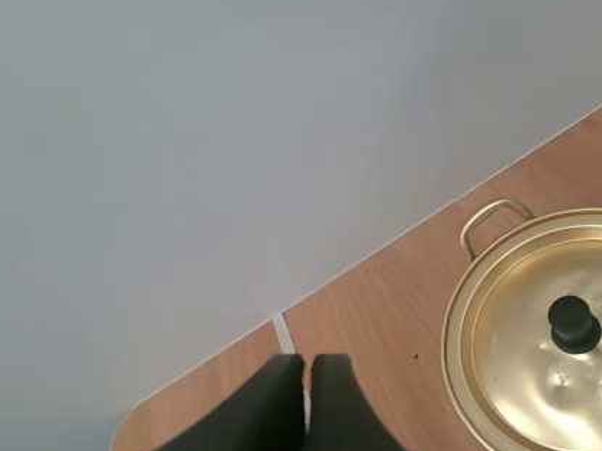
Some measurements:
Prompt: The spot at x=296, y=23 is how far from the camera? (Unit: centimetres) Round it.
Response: It's about 36 cm away.

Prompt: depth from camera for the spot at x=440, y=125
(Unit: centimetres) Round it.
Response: Looks like 45 cm.

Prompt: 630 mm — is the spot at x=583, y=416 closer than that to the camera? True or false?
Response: true

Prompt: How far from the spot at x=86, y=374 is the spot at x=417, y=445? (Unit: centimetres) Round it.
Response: approx 31 cm

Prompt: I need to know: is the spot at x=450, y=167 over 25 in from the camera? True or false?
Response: false

